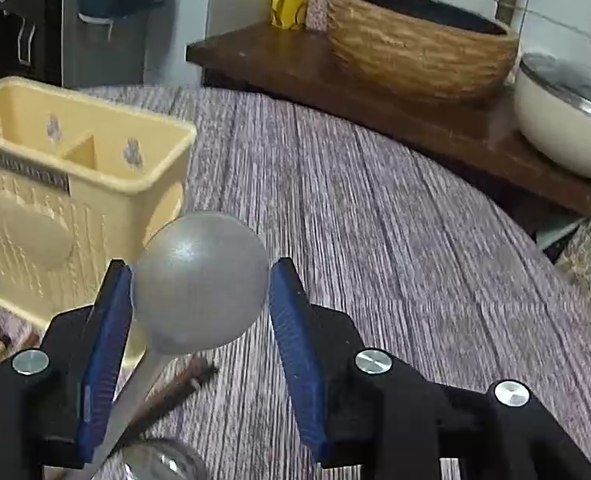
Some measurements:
> am i right that the spot at (377, 119) is further from camera than the spot at (93, 147)
Yes.
> Could you estimate how far the spot at (171, 447) is from the camera? Reply in plain English.
The camera is separated from the spot at (171, 447) by 10.3 inches.
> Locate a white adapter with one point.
I can't answer that: there isn't a white adapter in the photo.
> Point to a steel ladle.
(165, 465)
